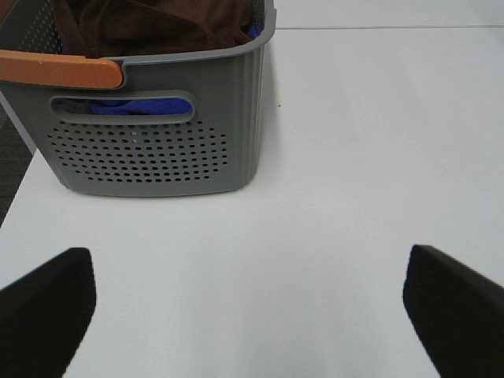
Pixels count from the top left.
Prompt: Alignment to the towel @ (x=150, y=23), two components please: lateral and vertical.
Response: Left: 111 millimetres; up: 73 millimetres

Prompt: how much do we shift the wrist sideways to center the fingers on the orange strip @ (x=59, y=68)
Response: Left: 140 millimetres

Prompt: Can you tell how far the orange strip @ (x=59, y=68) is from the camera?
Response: Approx. 294 millimetres

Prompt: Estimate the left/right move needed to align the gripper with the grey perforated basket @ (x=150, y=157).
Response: Left: 96 millimetres

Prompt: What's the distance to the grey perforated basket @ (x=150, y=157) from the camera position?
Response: Approx. 388 millimetres

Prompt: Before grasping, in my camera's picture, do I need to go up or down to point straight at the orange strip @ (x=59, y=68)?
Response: Up

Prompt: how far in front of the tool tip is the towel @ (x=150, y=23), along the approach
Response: Approx. 384 millimetres

